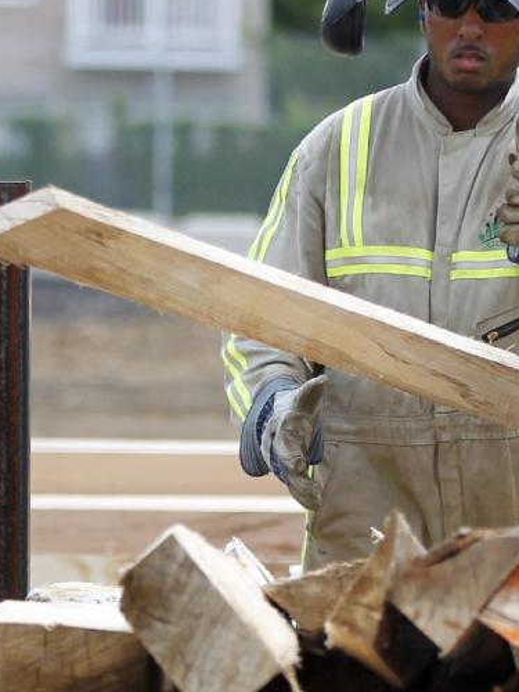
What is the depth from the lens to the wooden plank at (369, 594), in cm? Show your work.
Opposite edges: (404, 519), (326, 647)
Actual size across the view ~ 18.9 cm
Size in pixels = sqrt((404 - 326)**2 + (647 - 519)**2) = 150 px
Focal length ~ 4760 px
Distance from the camera = focal length * actual size / size in pixels = 4760 * 18.9 / 150 = 599.8 cm
